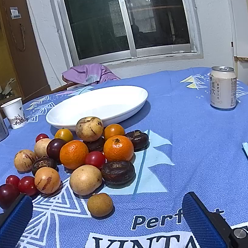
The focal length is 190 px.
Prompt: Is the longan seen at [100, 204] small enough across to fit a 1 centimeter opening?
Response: no

